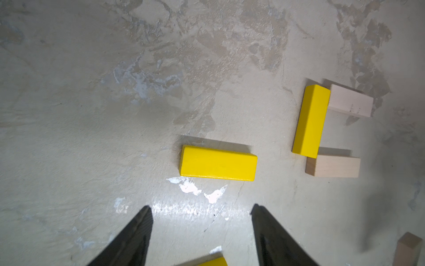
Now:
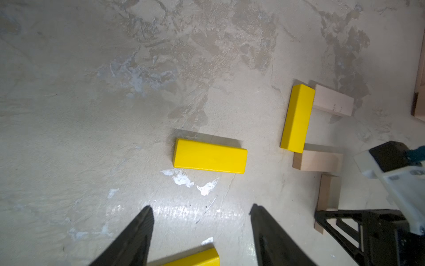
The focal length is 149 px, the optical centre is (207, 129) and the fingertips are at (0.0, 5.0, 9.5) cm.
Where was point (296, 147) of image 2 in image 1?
[310, 152]
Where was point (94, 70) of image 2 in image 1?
[97, 77]
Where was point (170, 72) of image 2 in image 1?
[175, 76]
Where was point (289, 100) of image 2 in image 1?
[302, 102]
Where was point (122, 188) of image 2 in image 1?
[128, 197]
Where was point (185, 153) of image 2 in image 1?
[192, 160]
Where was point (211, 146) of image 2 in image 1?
[219, 153]
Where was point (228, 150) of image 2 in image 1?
[237, 156]
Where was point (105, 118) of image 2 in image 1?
[110, 126]
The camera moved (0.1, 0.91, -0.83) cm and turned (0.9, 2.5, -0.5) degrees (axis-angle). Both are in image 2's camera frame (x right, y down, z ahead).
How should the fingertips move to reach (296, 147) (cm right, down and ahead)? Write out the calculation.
In image 1: (310, 152)
Lens distortion: small
Corrected for the turn = (310, 152) rotated by (-0.9, -2.5, 0.5) degrees = (301, 155)
Disparity in y = 155 − 147 = 8 px, too small to triangulate
Estimated depth ≈ 21.8 cm
Right of the camera ≈ 13.1 cm
Down from the camera ≈ 2.5 cm
From the fingertips = (right, down, depth) − fingertips = (13.1, 2.5, 21.8) − (0.0, 5.0, 9.5) = (13.1, -2.5, 12.3) cm
If I closed now, would that point be between the fingertips? no
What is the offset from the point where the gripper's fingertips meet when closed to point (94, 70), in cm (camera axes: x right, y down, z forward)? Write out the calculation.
In image 1: (97, 77)
Lens distortion: small
Corrected for the turn = (97, 77) rotated by (-0.9, -2.5, 0.5) degrees = (88, 77)
Disparity in y = 77 − 70 = 7 px, too small to triangulate
Estimated depth ≈ 15.1 cm
Right of the camera ≈ -11.4 cm
Down from the camera ≈ -5.6 cm
From the fingertips = (right, down, depth) − fingertips = (-11.4, -5.6, 15.1) − (0.0, 5.0, 9.5) = (-11.4, -10.6, 5.6) cm
If I closed now, would that point be between the fingertips? no
